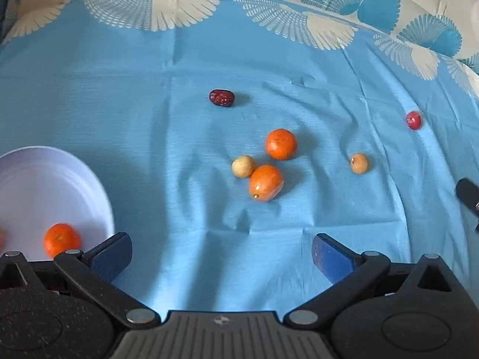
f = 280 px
Q1. How wide is the large orange fruit at pixel (280, 144), for grasping purposes? Use cm.
A1. 3.7 cm

Q2. Roughly how far is the large orange fruit at pixel (280, 144) from the white plate at pixel (32, 189) in the actual scene? Use cm.
A2. 28.1 cm

